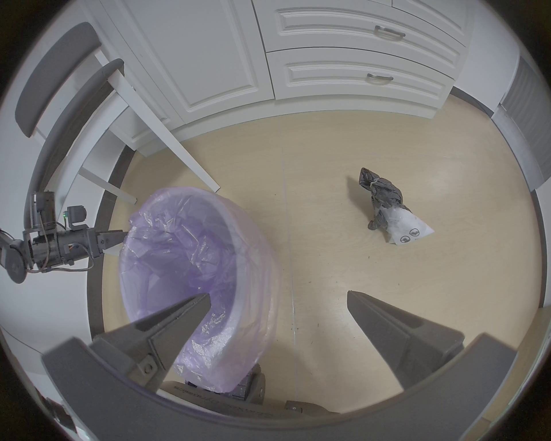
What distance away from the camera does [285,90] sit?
1.423 ft

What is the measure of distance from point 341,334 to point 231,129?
81.7 cm

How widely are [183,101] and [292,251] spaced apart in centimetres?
67.7

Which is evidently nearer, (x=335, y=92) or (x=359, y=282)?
(x=359, y=282)

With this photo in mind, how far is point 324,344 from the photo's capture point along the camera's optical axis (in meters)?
0.284

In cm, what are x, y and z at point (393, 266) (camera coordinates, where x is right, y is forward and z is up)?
(30.1, 31.1, -11.7)

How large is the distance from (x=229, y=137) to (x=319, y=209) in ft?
1.557

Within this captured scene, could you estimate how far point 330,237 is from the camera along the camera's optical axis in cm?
36.7

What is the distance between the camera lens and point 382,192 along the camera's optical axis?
26.8cm

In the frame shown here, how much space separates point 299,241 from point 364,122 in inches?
21.43

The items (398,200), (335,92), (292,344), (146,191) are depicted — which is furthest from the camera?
(146,191)

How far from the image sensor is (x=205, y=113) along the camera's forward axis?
0.495m

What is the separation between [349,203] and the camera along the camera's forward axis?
38.5 cm

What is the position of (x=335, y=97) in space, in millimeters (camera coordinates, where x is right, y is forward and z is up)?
(234, 455, 484)

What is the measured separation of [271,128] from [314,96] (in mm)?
215

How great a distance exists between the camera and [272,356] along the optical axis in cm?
29.2

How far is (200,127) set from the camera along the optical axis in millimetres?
571

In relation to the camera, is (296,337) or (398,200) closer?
(398,200)

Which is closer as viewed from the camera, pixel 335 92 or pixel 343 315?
pixel 343 315

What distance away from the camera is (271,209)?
1.383 ft

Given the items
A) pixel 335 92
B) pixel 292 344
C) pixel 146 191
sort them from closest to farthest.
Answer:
pixel 292 344, pixel 335 92, pixel 146 191

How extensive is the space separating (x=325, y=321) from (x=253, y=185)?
0.425 m

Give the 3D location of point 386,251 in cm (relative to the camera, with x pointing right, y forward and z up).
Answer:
(28.6, 32.6, -8.0)
